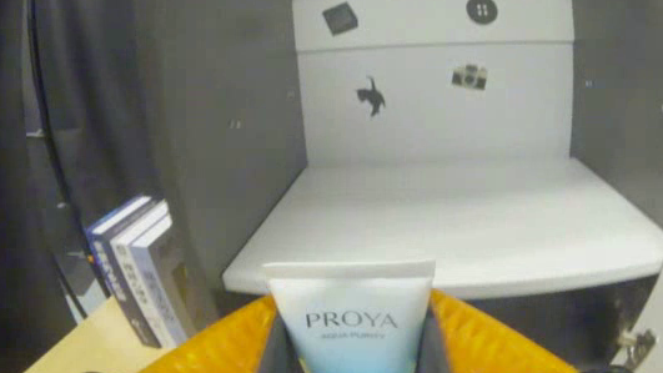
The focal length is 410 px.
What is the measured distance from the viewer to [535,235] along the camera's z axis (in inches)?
11.44

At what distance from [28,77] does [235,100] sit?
0.68 meters

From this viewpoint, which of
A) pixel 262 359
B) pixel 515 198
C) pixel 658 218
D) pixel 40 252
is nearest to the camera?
pixel 262 359

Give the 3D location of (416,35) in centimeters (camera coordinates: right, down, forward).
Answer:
(9.7, -19.8, 43.4)

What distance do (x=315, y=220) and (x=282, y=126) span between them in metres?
0.13

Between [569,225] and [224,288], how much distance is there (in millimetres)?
273

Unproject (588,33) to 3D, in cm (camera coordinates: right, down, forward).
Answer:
(28.0, -18.3, 35.1)

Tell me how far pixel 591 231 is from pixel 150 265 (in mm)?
487

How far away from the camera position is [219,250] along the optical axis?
28.2cm

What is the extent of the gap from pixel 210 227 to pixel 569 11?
0.47 metres

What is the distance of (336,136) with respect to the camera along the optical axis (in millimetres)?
499

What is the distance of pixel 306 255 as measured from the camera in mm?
303

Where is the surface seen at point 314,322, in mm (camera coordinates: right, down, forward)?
(-6, 48, 119)

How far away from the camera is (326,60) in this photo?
18.23 inches

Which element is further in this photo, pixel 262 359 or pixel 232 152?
pixel 232 152

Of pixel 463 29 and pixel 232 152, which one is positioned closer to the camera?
pixel 232 152

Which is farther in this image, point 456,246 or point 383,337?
point 456,246

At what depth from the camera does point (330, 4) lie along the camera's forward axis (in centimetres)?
43.6

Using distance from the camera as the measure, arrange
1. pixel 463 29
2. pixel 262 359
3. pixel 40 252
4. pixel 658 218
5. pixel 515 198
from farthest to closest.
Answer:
pixel 40 252 → pixel 463 29 → pixel 515 198 → pixel 658 218 → pixel 262 359

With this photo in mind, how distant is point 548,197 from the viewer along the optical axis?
1.140 ft

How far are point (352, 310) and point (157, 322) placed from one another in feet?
1.76

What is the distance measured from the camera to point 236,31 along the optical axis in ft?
0.99

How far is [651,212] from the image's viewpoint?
0.27 metres
